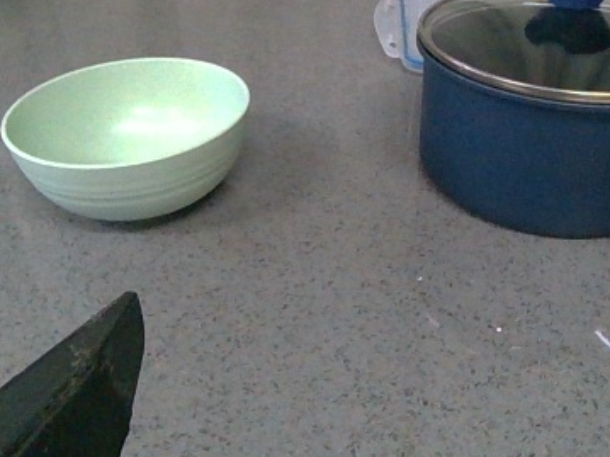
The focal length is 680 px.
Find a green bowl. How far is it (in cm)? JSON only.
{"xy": [123, 141], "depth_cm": 42.2}
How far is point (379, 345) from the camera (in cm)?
29.6
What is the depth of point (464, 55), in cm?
35.0
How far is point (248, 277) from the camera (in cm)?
33.4
